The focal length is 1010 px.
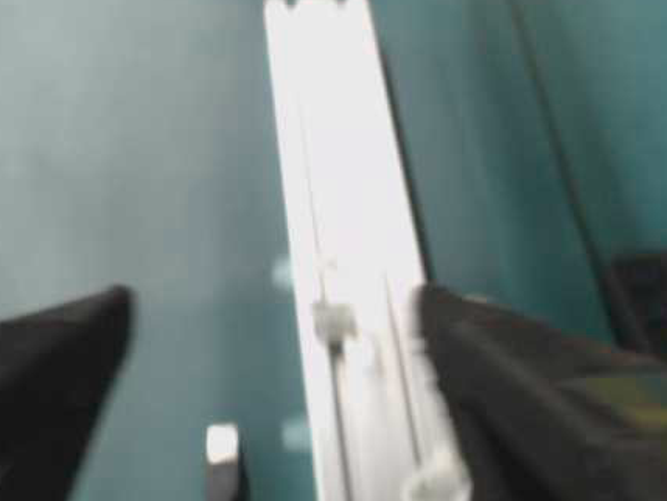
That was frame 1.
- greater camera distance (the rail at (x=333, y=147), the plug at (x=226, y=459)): rail
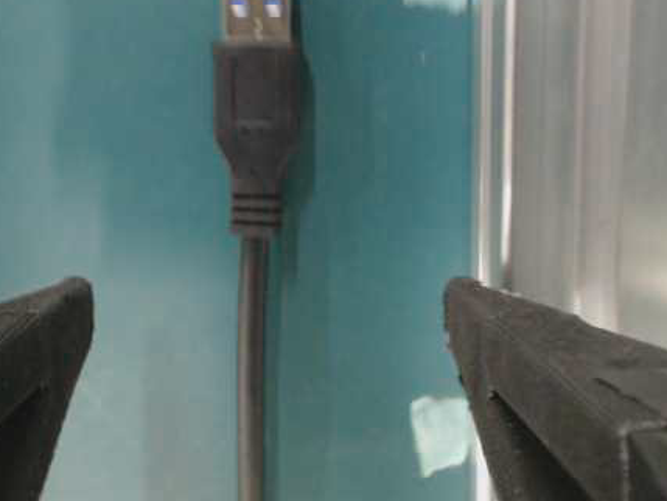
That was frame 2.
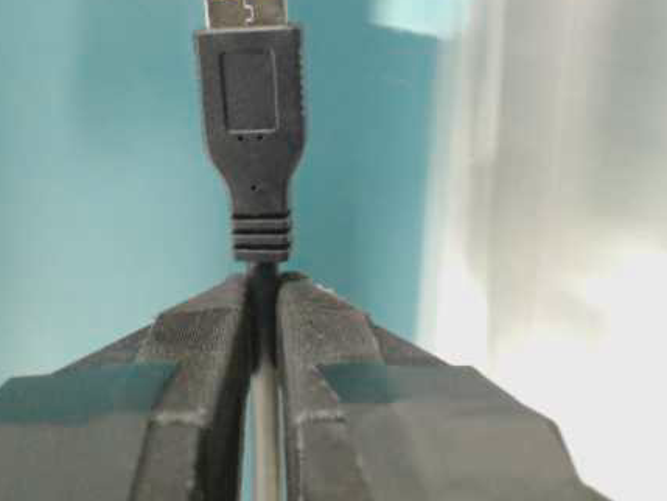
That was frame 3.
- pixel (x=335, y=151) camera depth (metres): 0.203
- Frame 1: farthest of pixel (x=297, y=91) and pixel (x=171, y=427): pixel (x=297, y=91)
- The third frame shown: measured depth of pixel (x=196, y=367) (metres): 0.104
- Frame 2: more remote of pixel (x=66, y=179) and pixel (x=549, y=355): pixel (x=66, y=179)
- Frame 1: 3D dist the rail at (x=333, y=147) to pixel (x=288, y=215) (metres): 0.048
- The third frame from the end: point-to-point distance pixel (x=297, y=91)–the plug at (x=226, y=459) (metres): 0.219
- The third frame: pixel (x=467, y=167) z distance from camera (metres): 0.193
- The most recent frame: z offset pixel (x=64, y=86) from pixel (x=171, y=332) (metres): 0.075
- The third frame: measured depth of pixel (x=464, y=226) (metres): 0.197
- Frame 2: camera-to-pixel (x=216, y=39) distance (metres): 0.181
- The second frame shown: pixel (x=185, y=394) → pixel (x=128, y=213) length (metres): 0.038
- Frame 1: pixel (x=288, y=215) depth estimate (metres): 0.509
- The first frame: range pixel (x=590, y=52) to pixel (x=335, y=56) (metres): 0.146
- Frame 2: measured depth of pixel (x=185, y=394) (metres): 0.199
